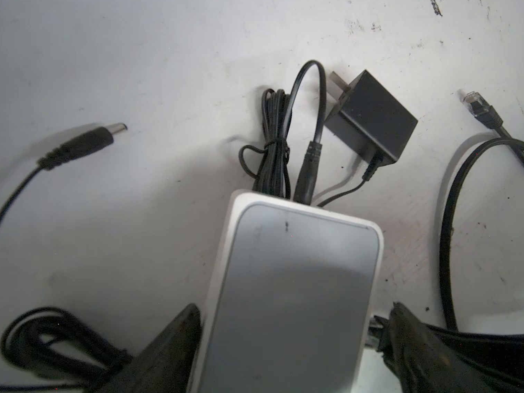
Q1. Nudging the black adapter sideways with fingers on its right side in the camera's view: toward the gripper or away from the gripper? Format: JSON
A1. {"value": "toward the gripper"}

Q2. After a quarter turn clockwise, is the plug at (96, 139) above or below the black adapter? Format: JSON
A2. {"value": "above"}

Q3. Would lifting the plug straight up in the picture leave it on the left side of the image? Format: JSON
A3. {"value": "yes"}

